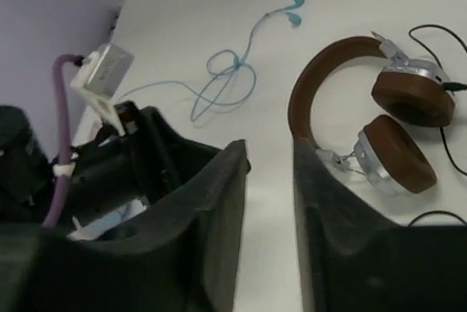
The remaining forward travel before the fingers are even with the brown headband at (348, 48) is 29.6 cm.
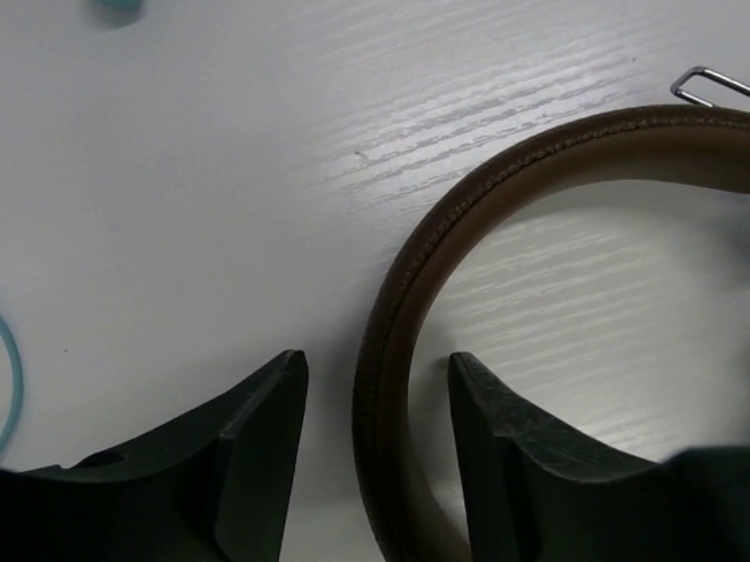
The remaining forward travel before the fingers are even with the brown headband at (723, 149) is 1.7 cm.
